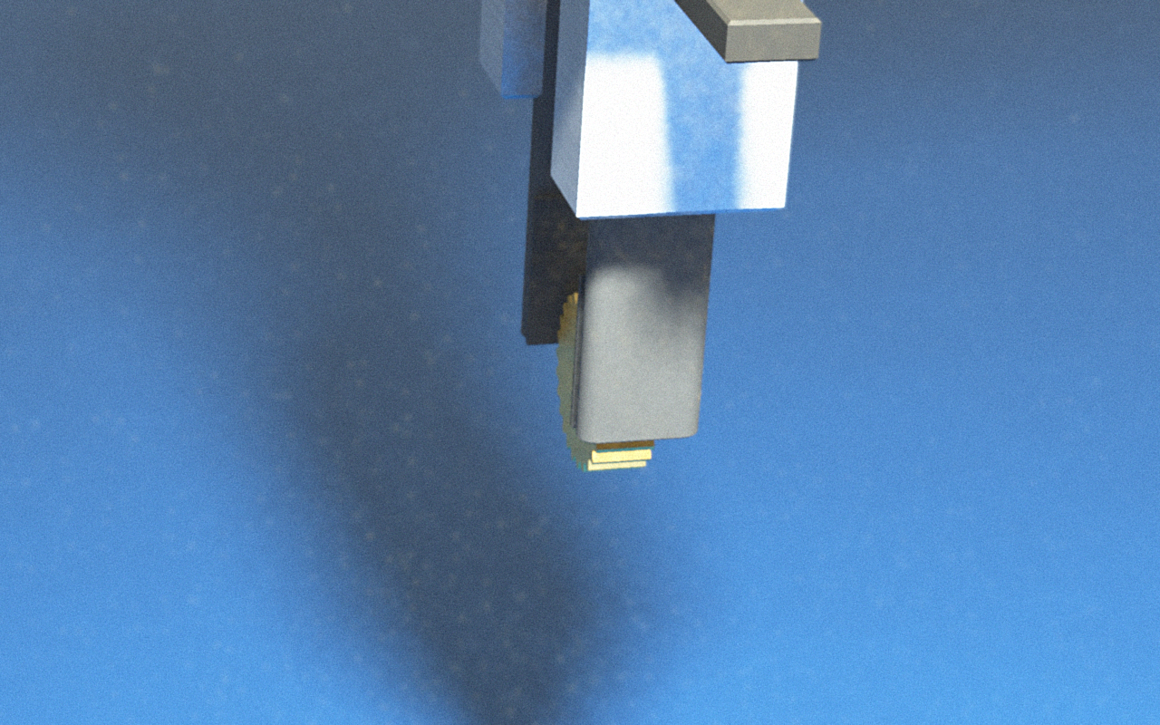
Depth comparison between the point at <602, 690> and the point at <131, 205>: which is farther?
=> I think the point at <131, 205>.
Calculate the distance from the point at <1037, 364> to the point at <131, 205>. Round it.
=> approx 36 centimetres
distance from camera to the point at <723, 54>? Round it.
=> Looks like 39 centimetres.
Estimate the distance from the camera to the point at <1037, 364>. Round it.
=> Estimated at 86 centimetres.
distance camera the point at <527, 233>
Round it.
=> I'd estimate 49 centimetres.
